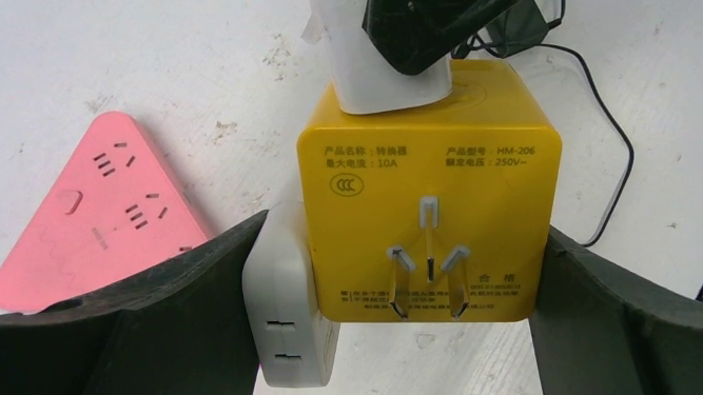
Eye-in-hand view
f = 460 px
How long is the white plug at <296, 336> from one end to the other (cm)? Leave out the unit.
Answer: 4.7
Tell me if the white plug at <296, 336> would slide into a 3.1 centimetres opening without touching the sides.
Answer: Yes
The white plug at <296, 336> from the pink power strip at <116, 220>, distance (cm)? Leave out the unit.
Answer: 23.1
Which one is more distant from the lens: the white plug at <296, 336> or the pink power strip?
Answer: pink power strip
